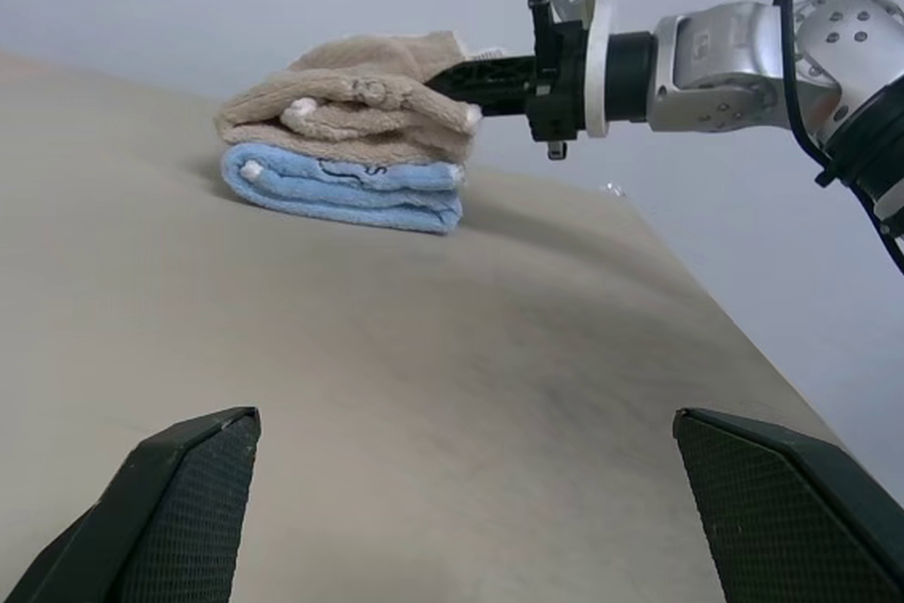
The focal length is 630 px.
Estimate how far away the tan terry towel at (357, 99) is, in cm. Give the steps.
Actual span ≈ 13.2 cm
Opposite edges: (226, 102), (446, 97)
Span in the image = √((446 - 226)² + (102 - 97)²) = 220 px
Distance from the camera = focal length · actual span / span in the image = 630 · 13.2 / 220 = 37.8 cm
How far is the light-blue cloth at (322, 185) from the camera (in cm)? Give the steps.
Actual span ≈ 14.1 cm
Opposite edges: (224, 175), (460, 200)
Span in the image = √((460 - 224)² + (200 - 175)²) = 237 px
Distance from the camera = focal length · actual span / span in the image = 630 · 14.1 / 237 = 37.5 cm
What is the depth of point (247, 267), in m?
0.304
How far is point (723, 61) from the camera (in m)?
0.311
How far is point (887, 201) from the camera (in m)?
0.303
